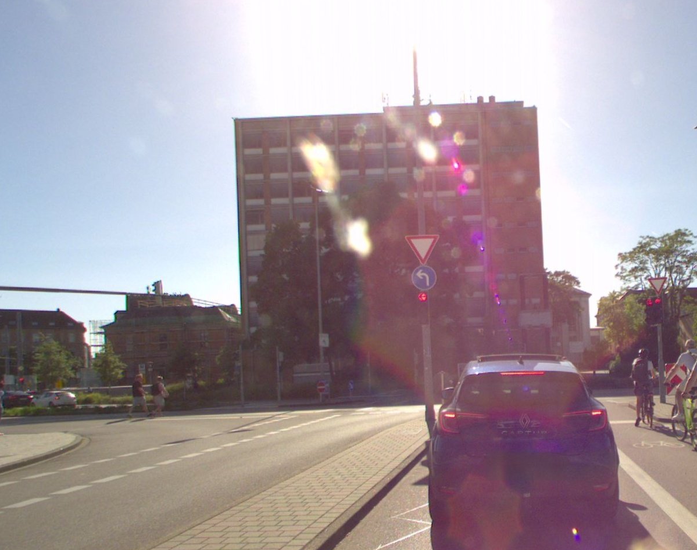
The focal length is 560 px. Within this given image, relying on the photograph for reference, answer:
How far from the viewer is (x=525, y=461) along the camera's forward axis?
177 inches

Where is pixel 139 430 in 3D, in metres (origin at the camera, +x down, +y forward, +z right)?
(5.06, 20.37, -6.43)

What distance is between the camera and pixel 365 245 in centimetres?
5352

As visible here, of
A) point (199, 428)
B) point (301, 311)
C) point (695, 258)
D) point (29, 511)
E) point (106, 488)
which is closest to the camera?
point (29, 511)

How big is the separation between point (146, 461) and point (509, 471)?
28.3 feet

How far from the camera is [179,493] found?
7.73 m

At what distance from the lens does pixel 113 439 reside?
17.4m

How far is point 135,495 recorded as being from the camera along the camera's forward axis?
26.0ft

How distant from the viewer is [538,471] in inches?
177

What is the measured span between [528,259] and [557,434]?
76.3 metres

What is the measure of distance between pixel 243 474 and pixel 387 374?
56.2 meters

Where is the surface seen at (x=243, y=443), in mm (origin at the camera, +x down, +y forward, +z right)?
(3670, 13154, -2185)

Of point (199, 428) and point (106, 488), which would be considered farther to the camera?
point (199, 428)

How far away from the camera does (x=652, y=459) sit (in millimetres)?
7280

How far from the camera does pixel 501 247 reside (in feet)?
257

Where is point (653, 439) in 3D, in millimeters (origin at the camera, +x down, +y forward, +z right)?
(2859, 8892, 5396)

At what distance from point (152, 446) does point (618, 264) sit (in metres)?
62.2

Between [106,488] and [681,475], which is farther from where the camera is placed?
[106,488]

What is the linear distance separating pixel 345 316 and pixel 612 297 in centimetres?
4127

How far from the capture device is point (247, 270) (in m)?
87.7

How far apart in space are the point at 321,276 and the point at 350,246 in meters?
3.90

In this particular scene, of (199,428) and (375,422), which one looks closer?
(375,422)

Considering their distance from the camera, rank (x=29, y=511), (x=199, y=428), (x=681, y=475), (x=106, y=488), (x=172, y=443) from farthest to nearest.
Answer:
1. (x=199, y=428)
2. (x=172, y=443)
3. (x=106, y=488)
4. (x=29, y=511)
5. (x=681, y=475)
